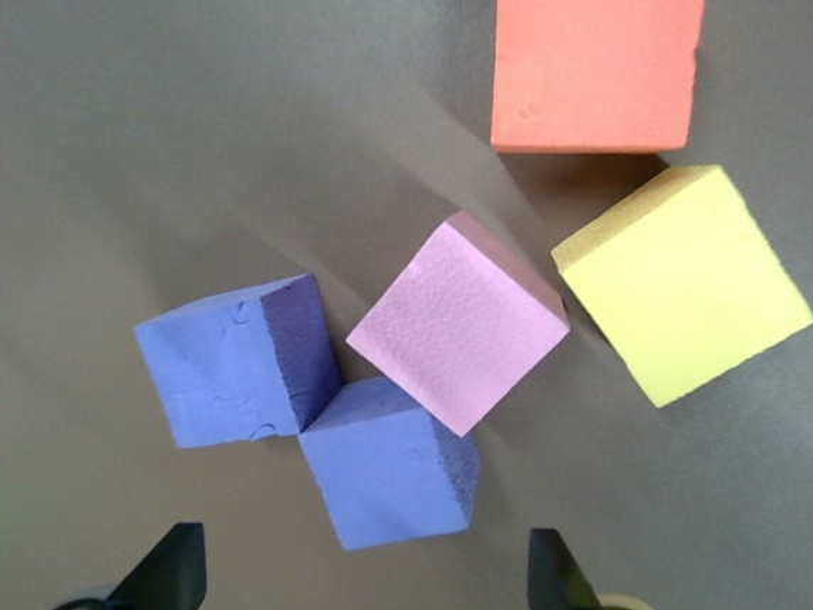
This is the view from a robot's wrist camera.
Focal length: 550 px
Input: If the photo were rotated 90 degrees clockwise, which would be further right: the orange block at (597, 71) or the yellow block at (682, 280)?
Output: The orange block.
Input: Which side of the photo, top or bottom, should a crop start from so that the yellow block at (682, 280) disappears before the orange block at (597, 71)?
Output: Bottom.
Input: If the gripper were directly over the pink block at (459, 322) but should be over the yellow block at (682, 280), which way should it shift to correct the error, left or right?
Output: Right.
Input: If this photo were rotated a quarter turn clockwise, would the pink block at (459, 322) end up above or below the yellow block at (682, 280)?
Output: Above.
